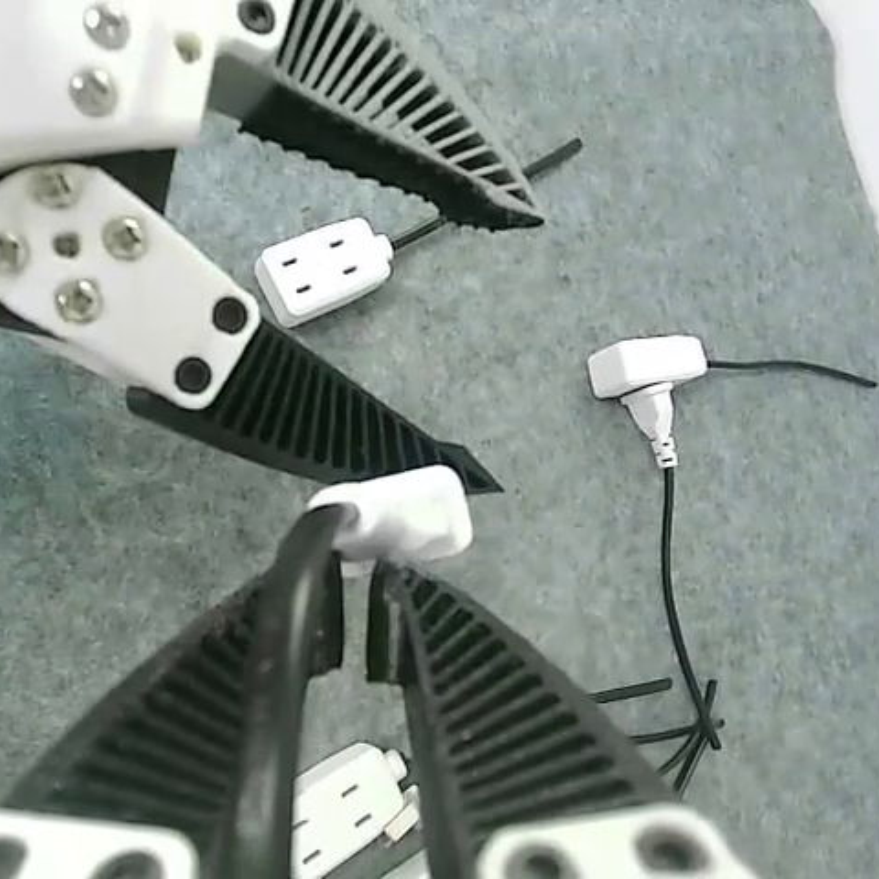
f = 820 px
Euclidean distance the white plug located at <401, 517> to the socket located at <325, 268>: 227 millimeters
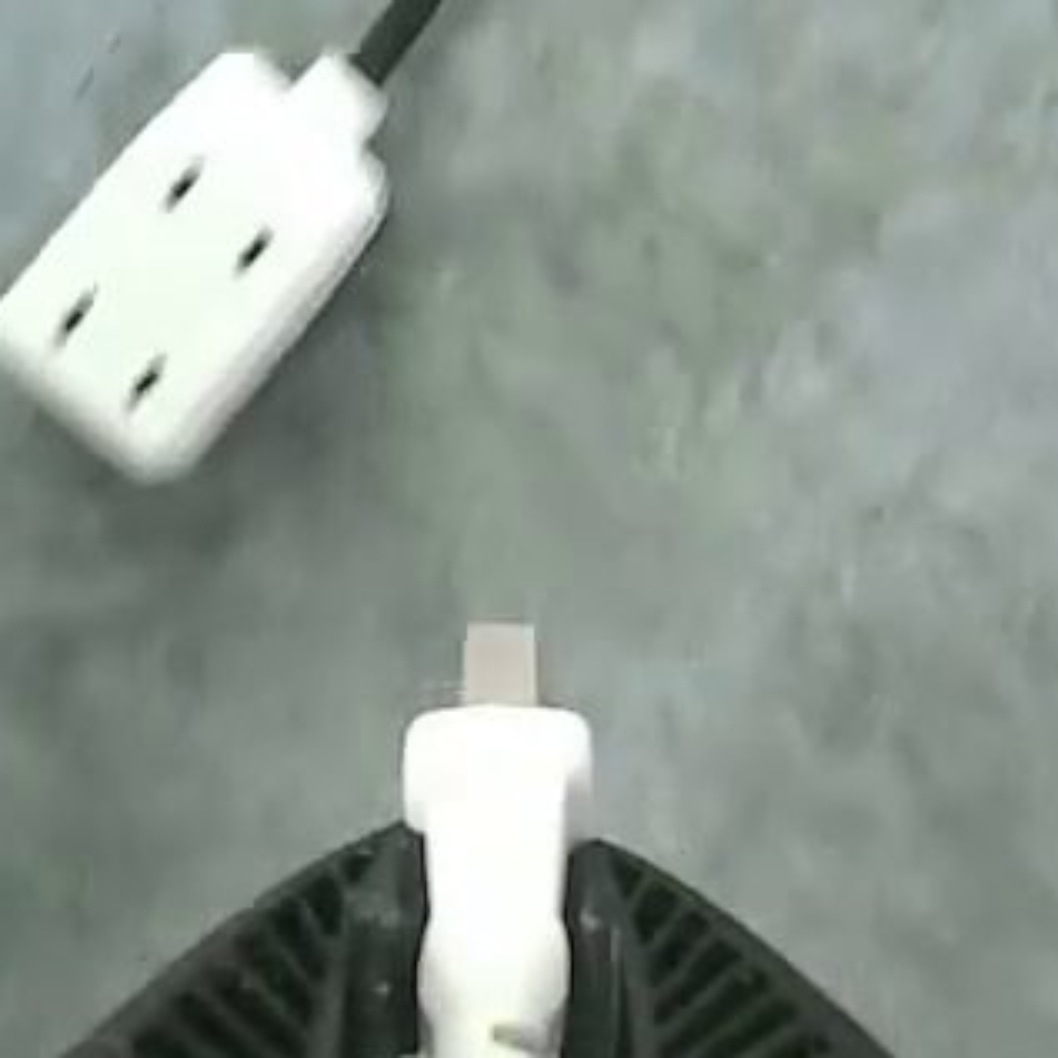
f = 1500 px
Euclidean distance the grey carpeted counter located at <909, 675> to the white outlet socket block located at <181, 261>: 118 millimeters
